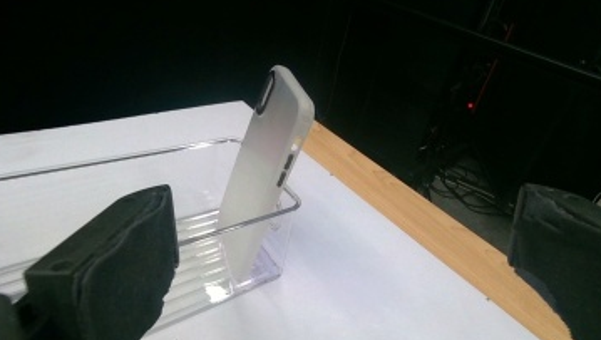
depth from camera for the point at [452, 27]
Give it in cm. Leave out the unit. 98.5
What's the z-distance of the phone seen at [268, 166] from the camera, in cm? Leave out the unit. 23.6
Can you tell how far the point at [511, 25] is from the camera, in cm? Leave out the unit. 154.5
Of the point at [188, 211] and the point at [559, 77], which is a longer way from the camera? point at [559, 77]
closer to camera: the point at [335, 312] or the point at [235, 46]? point at [335, 312]
